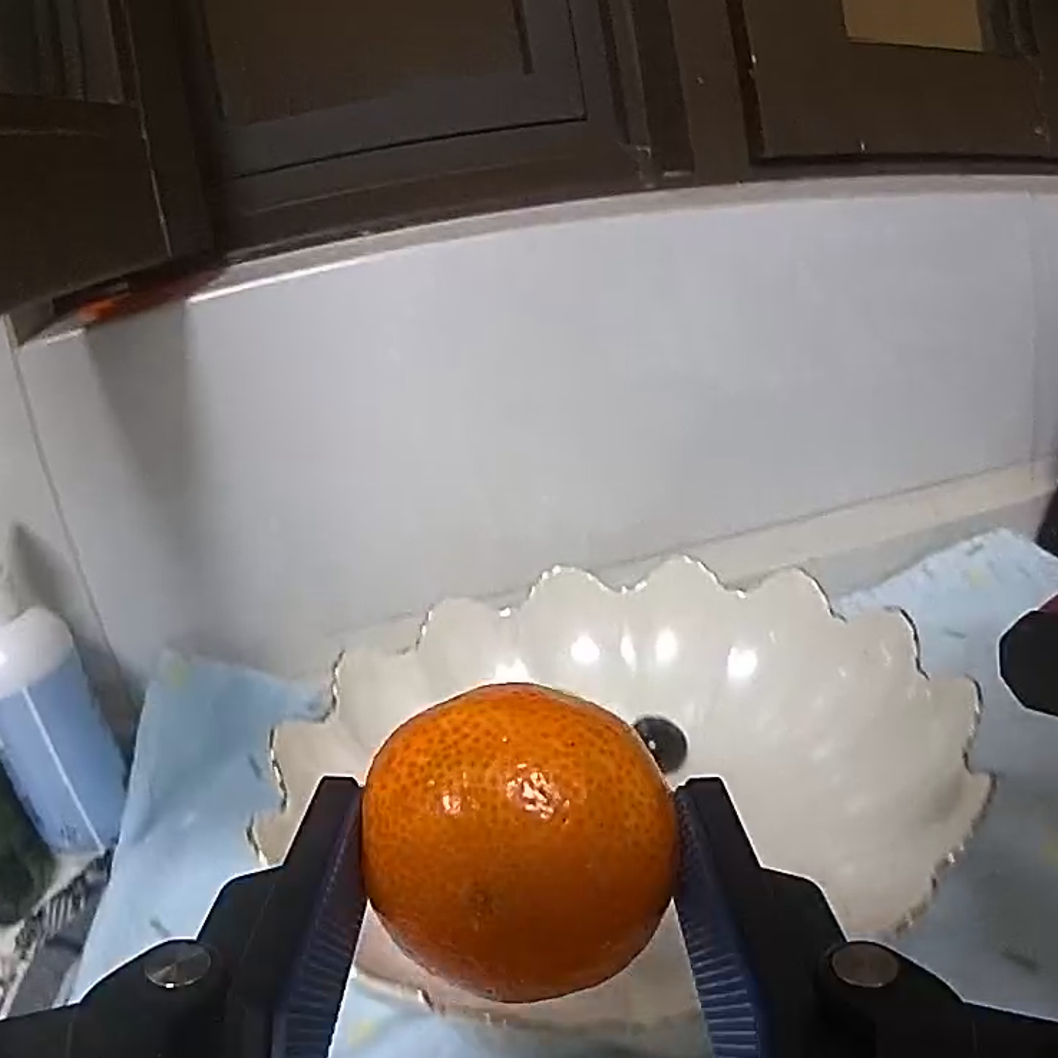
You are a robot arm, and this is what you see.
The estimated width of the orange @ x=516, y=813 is 4 centimetres.
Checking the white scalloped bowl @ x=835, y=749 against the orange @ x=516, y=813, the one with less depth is the orange.
